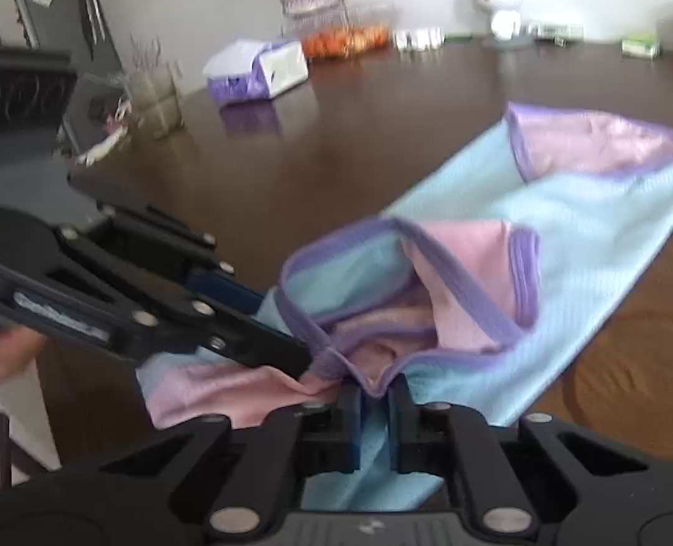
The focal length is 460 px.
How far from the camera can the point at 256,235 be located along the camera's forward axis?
1.054ft

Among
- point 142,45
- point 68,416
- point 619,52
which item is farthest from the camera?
point 142,45

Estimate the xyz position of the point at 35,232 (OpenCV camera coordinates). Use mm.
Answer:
(-112, -15, 145)

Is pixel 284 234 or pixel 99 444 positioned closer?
pixel 99 444

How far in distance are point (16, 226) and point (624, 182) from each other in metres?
0.312

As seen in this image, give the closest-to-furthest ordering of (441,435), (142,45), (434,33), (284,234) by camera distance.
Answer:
(441,435)
(284,234)
(434,33)
(142,45)

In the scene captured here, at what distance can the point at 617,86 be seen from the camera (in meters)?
0.390

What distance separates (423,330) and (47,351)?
0.869ft

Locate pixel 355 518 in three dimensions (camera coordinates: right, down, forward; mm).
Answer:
(2, 33, 57)

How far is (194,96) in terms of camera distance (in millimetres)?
910

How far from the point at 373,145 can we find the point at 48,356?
313 mm

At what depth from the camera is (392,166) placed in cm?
35.2

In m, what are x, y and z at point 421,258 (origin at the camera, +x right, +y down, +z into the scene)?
(0.035, -0.006, 0.189)

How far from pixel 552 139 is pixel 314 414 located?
0.289 m

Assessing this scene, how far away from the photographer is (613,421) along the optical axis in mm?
139

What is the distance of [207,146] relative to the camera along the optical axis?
552mm

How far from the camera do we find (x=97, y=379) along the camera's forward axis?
0.243m

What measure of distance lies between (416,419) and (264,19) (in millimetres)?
1421

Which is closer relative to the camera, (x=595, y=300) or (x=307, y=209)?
(x=595, y=300)

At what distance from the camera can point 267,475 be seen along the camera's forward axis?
0.070 metres

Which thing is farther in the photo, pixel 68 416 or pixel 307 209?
pixel 307 209

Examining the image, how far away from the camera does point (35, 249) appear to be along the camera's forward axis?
0.448 feet

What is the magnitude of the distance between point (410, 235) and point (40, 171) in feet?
0.576
